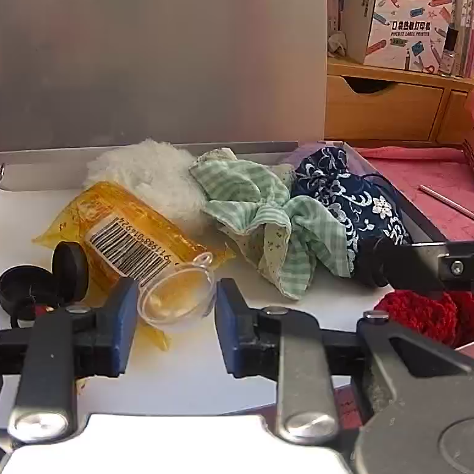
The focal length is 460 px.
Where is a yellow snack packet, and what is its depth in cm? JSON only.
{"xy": [124, 238], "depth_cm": 23.6}
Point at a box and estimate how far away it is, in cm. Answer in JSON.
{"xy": [393, 23], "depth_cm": 43.1}
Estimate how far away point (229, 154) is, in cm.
32.4
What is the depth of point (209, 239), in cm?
30.1
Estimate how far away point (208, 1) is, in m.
0.362
